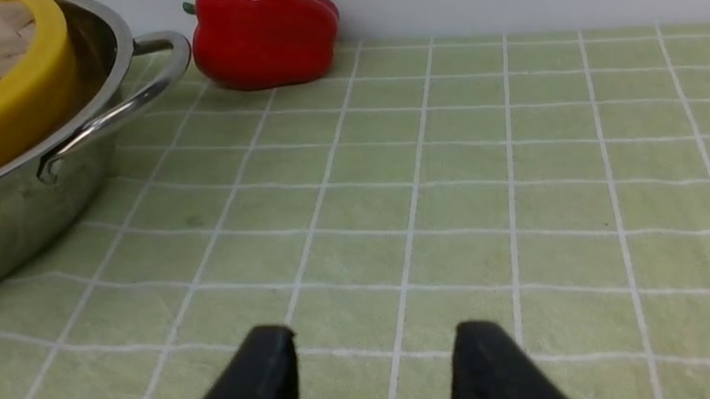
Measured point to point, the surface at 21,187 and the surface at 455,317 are 6.5 inches apart.
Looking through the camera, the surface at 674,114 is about 16.3 inches away.
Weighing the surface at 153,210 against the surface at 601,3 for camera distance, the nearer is the surface at 153,210.
